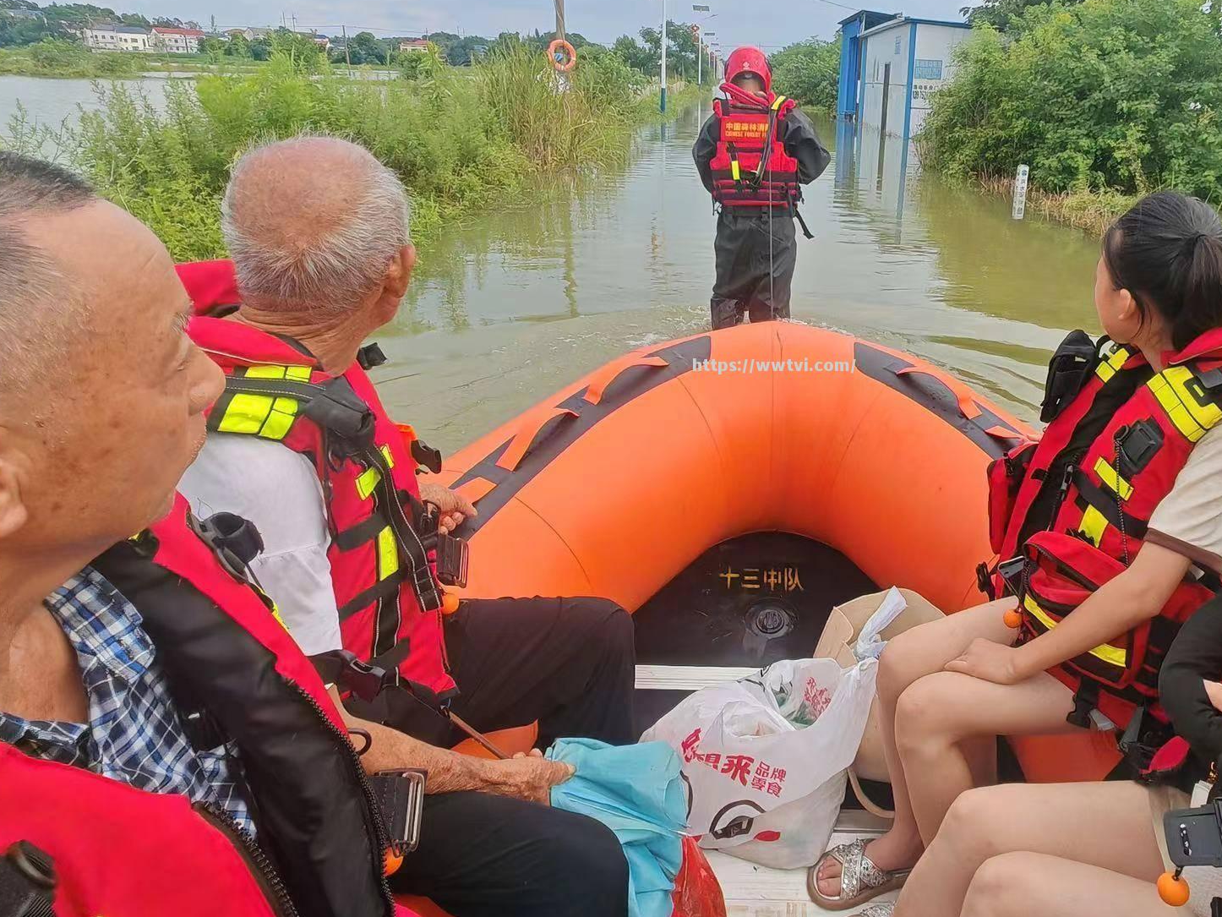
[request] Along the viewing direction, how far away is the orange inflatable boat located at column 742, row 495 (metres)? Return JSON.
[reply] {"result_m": 2.36}
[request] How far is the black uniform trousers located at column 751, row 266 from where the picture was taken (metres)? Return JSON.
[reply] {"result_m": 4.16}
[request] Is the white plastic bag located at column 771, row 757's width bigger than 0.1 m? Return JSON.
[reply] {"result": true}
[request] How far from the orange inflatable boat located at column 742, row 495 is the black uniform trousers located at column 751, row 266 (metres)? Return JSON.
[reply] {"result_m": 1.92}
